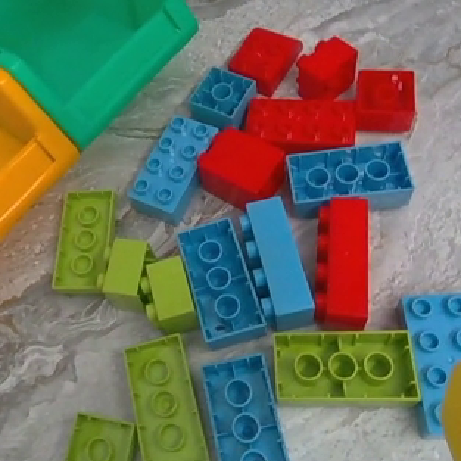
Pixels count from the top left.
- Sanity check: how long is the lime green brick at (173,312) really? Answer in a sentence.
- The length of the lime green brick at (173,312) is about 0.037 metres.
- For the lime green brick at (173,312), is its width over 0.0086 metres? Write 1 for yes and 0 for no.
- 1
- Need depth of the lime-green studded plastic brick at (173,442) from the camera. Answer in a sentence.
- Along the camera's viewing axis, the lime-green studded plastic brick at (173,442) is 0.282 metres out.
